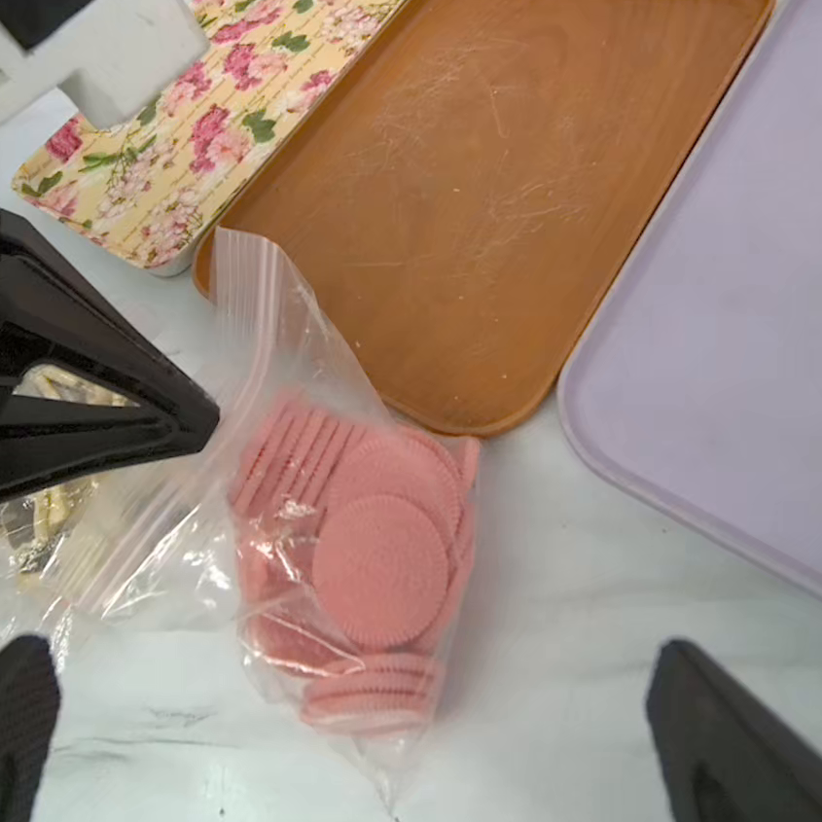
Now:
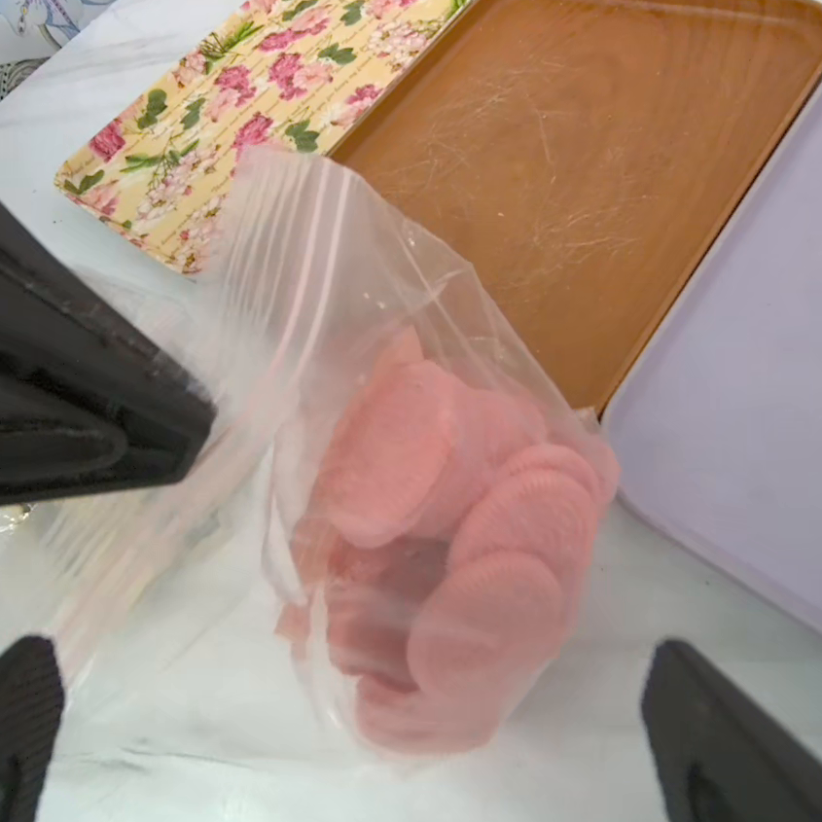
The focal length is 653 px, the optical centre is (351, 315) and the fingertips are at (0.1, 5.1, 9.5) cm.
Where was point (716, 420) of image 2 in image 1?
[668, 374]
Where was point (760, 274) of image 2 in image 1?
[705, 231]
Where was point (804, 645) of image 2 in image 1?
[755, 581]
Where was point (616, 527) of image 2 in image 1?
[576, 484]
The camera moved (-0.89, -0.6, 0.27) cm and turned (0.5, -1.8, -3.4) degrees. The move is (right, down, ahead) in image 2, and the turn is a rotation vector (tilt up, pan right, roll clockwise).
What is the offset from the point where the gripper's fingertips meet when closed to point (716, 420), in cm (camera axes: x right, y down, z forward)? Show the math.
In image 1: (668, 374)
Lens distortion: small
Without the rotation = (668, 374) rotated by (-0.5, 1.8, 3.4) degrees = (690, 400)
Shift in x = 690 - 716 = -26 px
Pixels from centre = 690 - 351 = 339 px
Depth = (focal length * move right - pixels from centre * move ahead) / shift = (653 * (-0.89) - 339 * 0.27) / (-26) = (-581.17 - 91.53) / (-26) = -672.7 / (-26) = 25.9 cm
Right of the camera ≈ 14.5 cm
Down from the camera ≈ 3.9 cm
From the fingertips = (right, down, depth) - fingertips = (14.5, 3.9, 25.9) - (0.1, 5.1, 9.5) = (14.4, -1.2, 16.4) cm
Between the fingers? no
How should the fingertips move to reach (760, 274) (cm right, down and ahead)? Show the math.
In image 1: (705, 231)
Lens distortion: small
Without the rotation = (705, 231) rotated by (-0.5, 1.8, 3.4) degrees = (736, 257)
Shift in x = 736 - 760 = -24 px
Pixels from centre = 736 - 351 = 385 px
Depth = (focal length * move right - pixels from centre * move ahead) / shift = (653 * (-0.89) - 385 * 0.27) / (-24) = (-581.17 - 103.95) / (-24) = -685.12 / (-24) = 28.5 cm
Right of the camera ≈ 17.9 cm
Down from the camera ≈ -1.6 cm
From the fingertips = (right, down, depth) - fingertips = (17.9, -1.6, 28.5) - (0.1, 5.1, 9.5) = (17.8, -6.7, 19.0) cm
Between the fingers? no
